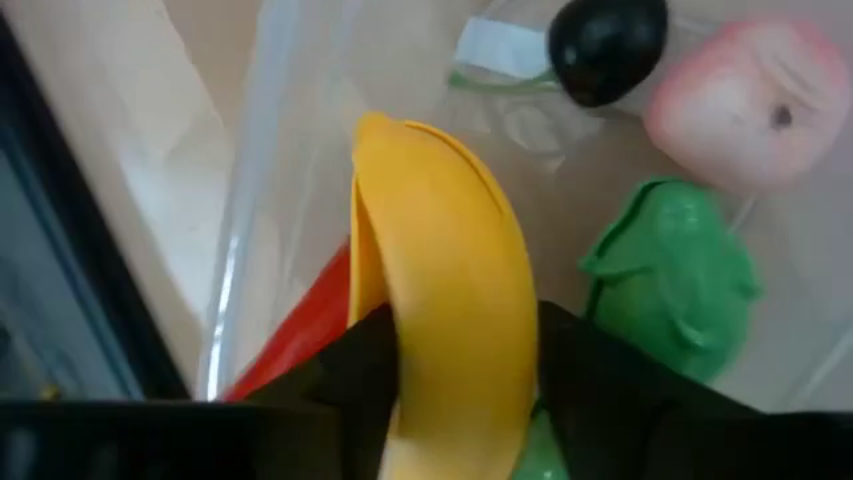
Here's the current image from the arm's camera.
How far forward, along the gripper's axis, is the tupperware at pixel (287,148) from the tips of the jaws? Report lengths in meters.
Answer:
0.057 meters.
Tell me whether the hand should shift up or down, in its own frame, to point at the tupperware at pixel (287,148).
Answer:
Move up.
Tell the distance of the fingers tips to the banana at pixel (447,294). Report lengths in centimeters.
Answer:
The gap is 2.7 centimeters.
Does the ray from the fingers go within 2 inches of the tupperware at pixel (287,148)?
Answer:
no
